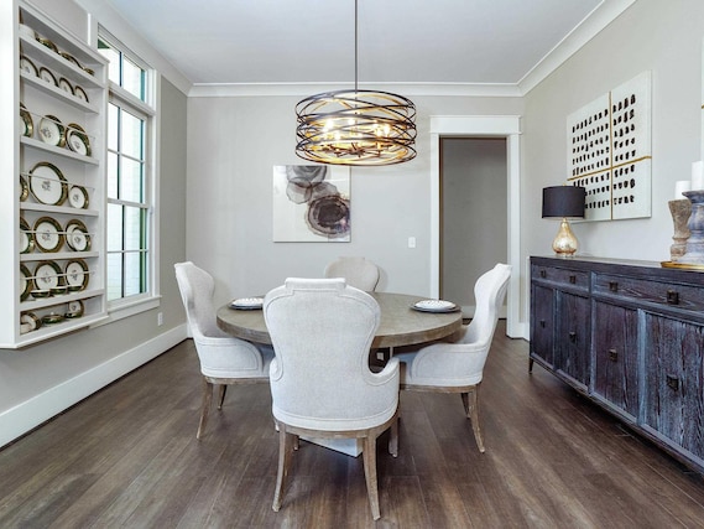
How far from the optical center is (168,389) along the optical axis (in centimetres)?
314

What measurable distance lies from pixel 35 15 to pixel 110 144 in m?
1.12

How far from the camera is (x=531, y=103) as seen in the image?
14.4 ft

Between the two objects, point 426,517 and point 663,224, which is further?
point 663,224

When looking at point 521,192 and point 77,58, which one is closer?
point 77,58

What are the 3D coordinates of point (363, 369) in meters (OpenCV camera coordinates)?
(0.04, 0.39, 1.61)

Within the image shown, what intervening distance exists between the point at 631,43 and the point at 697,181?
1.41 m

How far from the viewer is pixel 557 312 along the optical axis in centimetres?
293

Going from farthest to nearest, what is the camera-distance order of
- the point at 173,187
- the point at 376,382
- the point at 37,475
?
the point at 173,187
the point at 37,475
the point at 376,382

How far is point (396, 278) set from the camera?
4.63 meters

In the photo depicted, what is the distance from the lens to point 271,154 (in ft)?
15.0

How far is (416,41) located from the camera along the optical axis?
349 centimetres

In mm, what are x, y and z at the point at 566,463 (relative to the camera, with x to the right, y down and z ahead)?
(1035, 962, 2057)

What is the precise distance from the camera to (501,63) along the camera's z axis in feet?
13.0

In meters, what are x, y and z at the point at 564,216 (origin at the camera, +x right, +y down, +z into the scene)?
(1.55, -0.35, 3.09)

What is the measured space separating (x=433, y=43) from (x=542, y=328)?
7.99 feet

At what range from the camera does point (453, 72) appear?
4.15m

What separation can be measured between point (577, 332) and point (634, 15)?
2.11 metres

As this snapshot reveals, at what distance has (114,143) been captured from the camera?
3432mm

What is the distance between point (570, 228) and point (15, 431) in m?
3.93

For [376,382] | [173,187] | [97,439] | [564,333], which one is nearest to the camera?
[376,382]

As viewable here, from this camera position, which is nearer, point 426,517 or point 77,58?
point 426,517

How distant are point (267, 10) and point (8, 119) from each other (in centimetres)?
177
